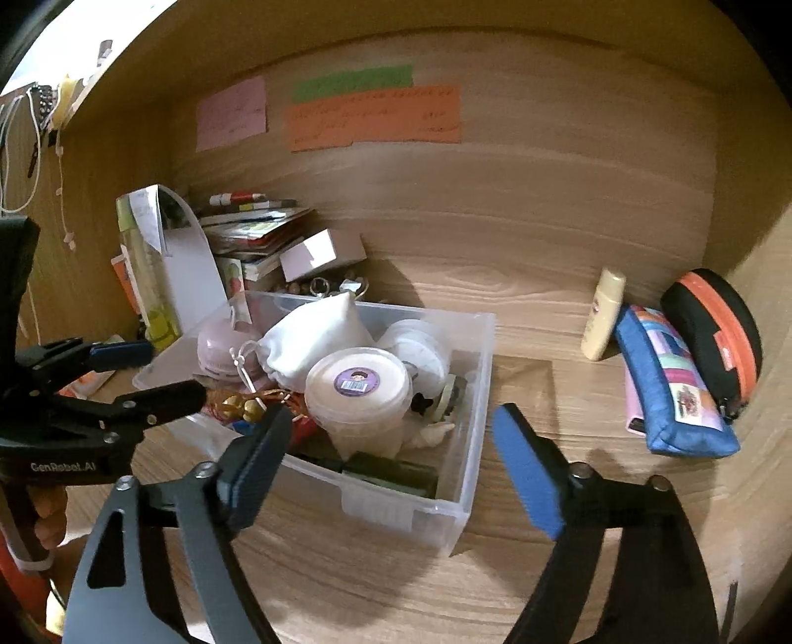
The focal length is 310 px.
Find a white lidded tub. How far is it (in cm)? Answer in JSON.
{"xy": [359, 392], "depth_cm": 18.4}
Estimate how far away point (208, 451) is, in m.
0.194
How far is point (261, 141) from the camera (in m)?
0.321
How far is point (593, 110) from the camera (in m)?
0.195
